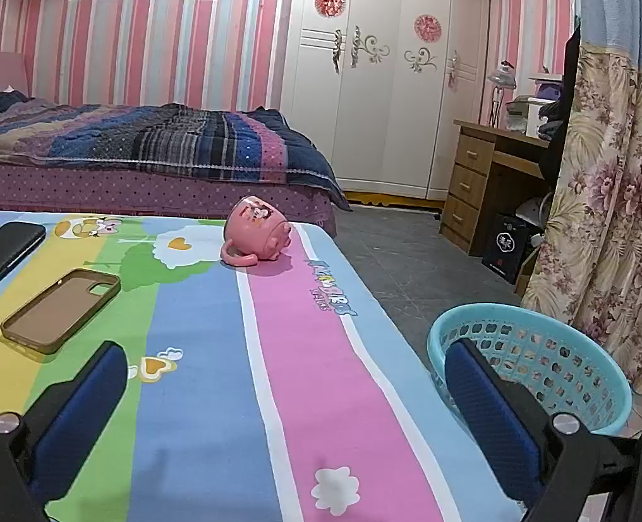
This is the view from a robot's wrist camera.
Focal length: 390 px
Which one is closer to the lens, point (304, 403) or point (464, 484), in this image?
Answer: Point (464, 484) is nearer.
Find the distance between point (558, 156) and the camera.
Answer: The depth is 1.34 m.
How far is point (381, 111) from me, looking through this camera?
Answer: Roughly 2.62 m from the viewpoint.
